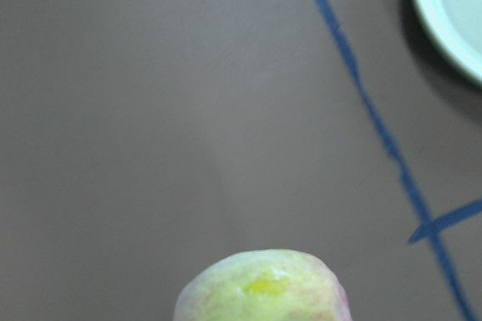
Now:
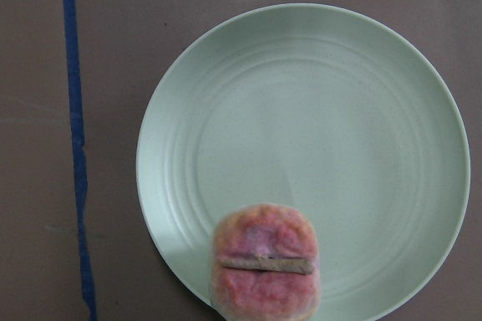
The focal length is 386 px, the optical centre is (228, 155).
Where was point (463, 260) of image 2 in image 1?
out of view
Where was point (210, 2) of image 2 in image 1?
out of view
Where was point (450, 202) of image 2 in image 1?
out of view
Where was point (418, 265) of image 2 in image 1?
out of view
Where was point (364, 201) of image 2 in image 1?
out of view
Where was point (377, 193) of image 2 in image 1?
out of view
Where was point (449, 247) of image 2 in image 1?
out of view
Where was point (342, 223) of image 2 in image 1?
out of view
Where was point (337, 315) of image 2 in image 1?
out of view
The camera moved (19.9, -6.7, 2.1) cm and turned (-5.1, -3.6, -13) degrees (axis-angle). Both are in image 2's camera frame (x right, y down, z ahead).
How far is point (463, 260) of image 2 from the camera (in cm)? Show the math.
Same point in image 1: out of view, so can't triangulate
Estimated depth ≈ 28.6 cm
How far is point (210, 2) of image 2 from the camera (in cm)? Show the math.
Same point in image 1: out of view, so can't triangulate
Estimated depth ≈ 30.9 cm
